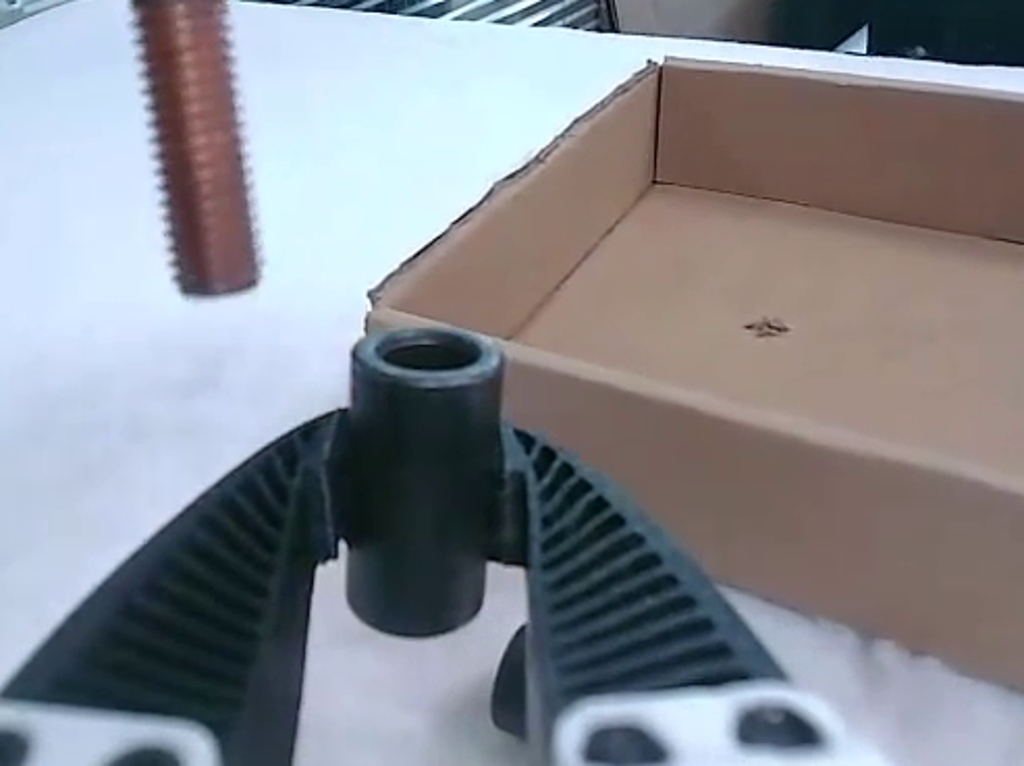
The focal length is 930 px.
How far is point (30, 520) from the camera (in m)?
0.213
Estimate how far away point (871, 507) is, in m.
0.150
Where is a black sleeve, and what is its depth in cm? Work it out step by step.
Position in the image: (426, 439)
Edges: (412, 329), (439, 633)
Apparent span = sqrt((439 - 412)^2 + (633 - 329)^2) = 305 px
Physical span ≈ 4.0 cm
Depth = focal length * physical span / apparent span = 930 * 4.0 / 305 = 12.2 cm
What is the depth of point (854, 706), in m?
0.153
